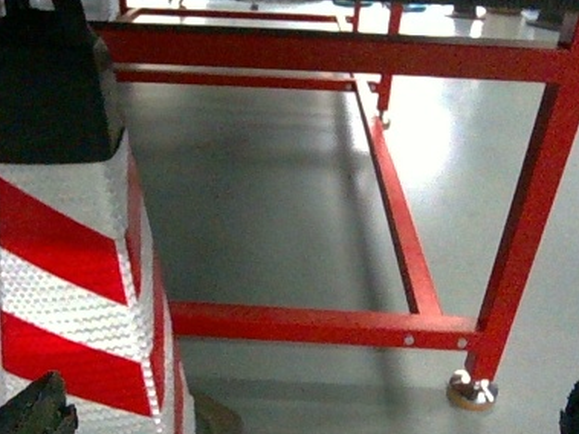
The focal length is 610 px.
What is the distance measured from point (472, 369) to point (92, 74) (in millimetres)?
746

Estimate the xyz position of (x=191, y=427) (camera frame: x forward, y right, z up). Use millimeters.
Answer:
(787, -129, -278)

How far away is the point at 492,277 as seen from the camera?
0.898 metres

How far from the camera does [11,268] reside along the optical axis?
1.722ft

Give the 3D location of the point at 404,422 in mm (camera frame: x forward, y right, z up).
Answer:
(944, 178, -322)

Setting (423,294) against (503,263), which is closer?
(503,263)

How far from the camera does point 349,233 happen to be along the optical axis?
1.441 meters

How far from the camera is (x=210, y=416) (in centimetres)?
88.0

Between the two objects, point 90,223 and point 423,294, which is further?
point 423,294

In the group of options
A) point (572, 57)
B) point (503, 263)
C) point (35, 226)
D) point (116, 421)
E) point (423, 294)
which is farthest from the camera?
point (423, 294)

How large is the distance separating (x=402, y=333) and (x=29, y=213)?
0.592m

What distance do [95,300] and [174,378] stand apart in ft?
0.616

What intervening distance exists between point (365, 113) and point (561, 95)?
41.99 inches

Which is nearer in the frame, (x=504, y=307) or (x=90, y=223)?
(x=90, y=223)

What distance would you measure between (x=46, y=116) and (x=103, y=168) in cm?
6.0

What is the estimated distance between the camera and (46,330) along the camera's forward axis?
1.797ft

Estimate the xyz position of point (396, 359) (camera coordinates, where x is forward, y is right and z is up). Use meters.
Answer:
(1.069, 0.187, -0.252)

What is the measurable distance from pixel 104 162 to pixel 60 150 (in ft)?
0.120

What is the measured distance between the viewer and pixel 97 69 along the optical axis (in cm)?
49.4

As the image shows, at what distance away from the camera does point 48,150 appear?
49.7 cm

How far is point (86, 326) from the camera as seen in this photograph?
1.809ft

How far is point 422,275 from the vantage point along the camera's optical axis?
104.9 cm

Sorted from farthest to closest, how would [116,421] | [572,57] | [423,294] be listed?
1. [423,294]
2. [572,57]
3. [116,421]
